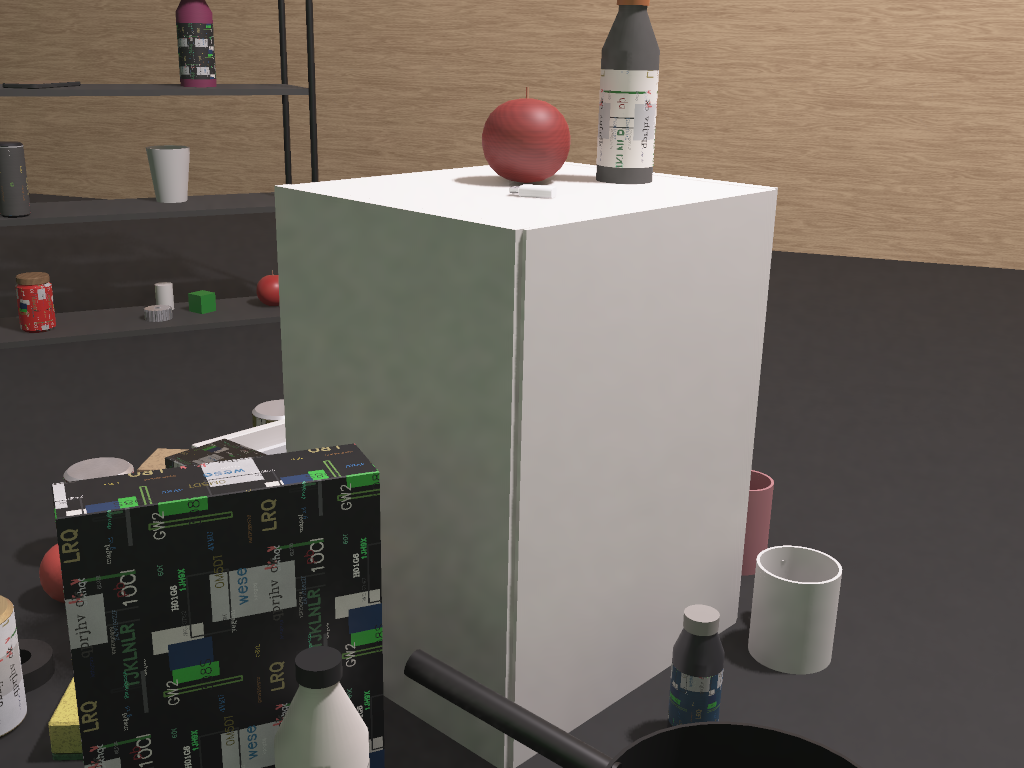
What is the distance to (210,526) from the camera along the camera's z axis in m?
0.695

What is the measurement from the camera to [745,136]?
3098mm

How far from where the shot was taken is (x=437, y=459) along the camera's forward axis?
0.883 meters

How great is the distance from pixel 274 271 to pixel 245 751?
83.13 inches

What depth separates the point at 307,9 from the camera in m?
2.124

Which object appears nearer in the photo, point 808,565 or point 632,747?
point 632,747

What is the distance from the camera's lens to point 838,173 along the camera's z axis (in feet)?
10.002

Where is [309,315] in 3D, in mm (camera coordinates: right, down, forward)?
(-179, -60, 964)

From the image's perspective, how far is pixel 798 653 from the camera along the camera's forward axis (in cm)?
105.0

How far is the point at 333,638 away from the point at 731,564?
1.628 feet

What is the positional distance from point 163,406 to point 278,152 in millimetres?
1987

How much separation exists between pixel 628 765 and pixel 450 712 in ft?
0.747

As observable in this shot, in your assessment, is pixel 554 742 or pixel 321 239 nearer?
pixel 554 742

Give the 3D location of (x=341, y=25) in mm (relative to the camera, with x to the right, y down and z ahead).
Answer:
(-527, -1109, 3379)

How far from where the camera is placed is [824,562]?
3.569ft

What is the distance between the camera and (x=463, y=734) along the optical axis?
0.936 meters

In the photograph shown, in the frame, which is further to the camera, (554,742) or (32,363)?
(32,363)
